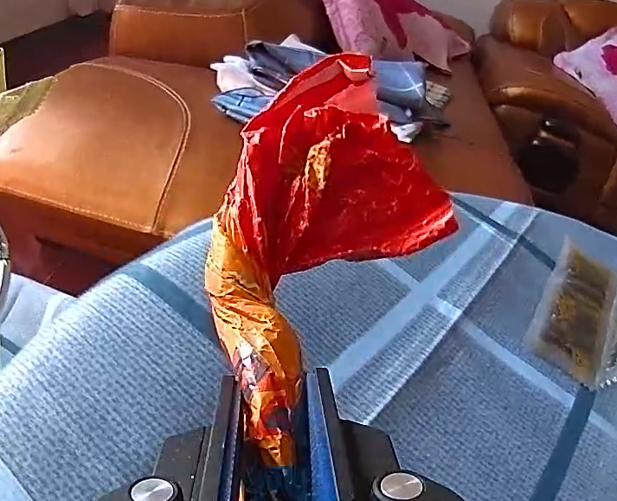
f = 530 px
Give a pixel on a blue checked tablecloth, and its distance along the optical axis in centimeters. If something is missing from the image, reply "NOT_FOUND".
(447, 381), 22.7 cm
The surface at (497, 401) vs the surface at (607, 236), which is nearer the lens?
the surface at (497, 401)
